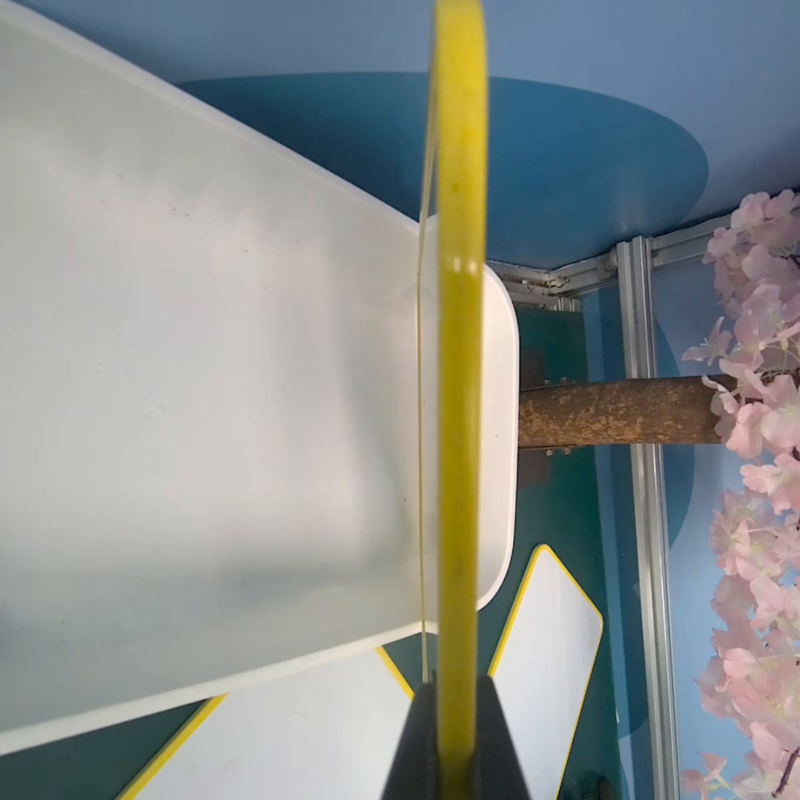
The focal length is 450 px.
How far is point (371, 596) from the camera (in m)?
0.311
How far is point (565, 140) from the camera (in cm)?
32.2
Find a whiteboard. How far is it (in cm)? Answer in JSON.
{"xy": [459, 347], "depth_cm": 5.5}
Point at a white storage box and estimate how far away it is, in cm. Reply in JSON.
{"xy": [96, 347], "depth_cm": 22.3}
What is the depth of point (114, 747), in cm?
23.5
